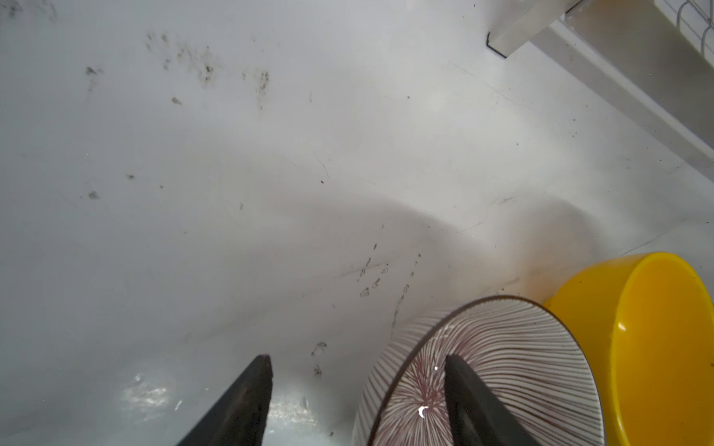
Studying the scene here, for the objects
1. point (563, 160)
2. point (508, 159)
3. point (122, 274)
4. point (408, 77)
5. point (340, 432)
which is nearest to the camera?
point (122, 274)

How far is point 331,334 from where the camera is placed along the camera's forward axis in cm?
13.6

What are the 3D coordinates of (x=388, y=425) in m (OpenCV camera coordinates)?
(0.015, 0.088, 0.124)

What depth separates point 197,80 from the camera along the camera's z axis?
12.3 centimetres

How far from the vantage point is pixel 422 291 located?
155 millimetres

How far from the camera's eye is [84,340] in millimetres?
103

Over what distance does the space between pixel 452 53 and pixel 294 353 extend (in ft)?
0.641

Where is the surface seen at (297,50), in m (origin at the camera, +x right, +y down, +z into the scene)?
(-0.031, -0.085, 0.141)

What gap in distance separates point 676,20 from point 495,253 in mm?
154

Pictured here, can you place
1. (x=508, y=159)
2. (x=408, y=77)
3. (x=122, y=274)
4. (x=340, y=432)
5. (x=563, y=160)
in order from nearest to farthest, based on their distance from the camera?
(x=122, y=274) < (x=340, y=432) < (x=408, y=77) < (x=508, y=159) < (x=563, y=160)

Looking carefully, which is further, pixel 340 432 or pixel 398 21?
pixel 398 21

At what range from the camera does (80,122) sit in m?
0.107

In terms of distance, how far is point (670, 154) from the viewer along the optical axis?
0.864ft

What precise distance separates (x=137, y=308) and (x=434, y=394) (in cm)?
13.9

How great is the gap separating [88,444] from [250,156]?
4.79 inches

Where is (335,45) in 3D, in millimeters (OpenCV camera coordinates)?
(-12, -93, 149)

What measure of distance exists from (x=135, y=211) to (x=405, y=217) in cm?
12.7

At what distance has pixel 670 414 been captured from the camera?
0.529ft

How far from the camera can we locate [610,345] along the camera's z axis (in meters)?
0.125

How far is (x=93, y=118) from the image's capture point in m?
0.109

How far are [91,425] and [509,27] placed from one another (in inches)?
11.30

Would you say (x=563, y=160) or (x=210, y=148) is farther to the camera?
(x=563, y=160)

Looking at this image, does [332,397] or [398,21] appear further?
[398,21]
